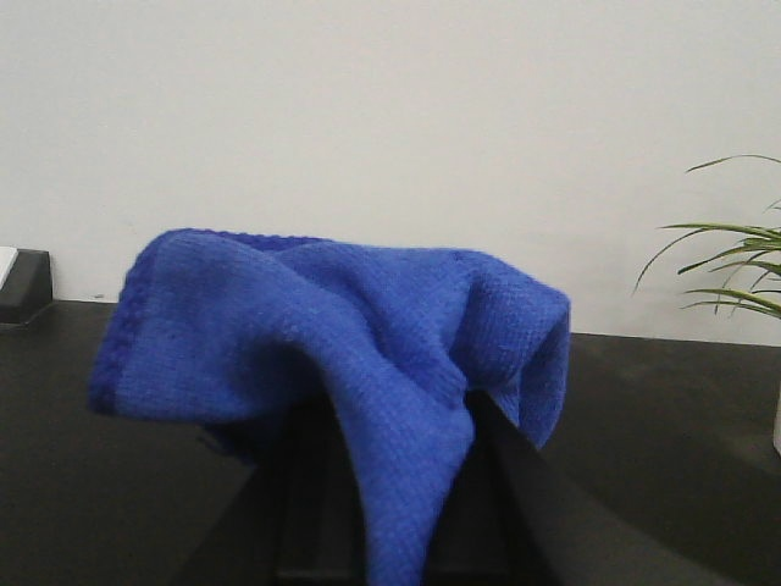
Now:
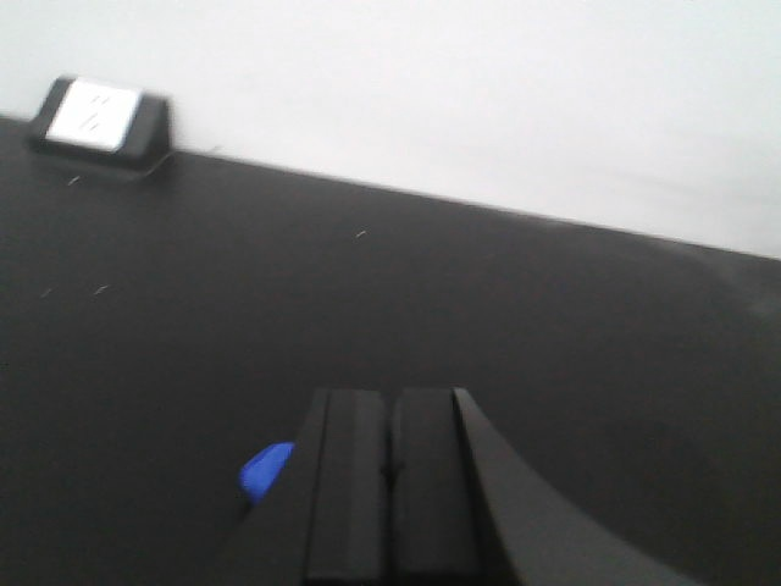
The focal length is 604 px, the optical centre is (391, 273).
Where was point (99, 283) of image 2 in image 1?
out of view
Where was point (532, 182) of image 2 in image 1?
hidden
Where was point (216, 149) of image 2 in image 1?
[98, 297]
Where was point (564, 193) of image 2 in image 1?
hidden
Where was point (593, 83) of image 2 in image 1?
[439, 199]
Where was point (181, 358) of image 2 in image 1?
[63, 476]
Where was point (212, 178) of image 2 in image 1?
[94, 322]
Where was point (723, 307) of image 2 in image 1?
[588, 373]
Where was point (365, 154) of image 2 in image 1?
hidden
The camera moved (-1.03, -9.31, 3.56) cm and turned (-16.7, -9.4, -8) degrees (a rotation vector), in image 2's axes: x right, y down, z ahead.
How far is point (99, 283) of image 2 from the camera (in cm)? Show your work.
Match in image 1: out of view, so can't triangulate
Estimated depth ≈ 57.2 cm
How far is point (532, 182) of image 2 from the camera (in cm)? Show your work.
Match in image 1: hidden, so can't triangulate
Estimated depth ≈ 80.4 cm
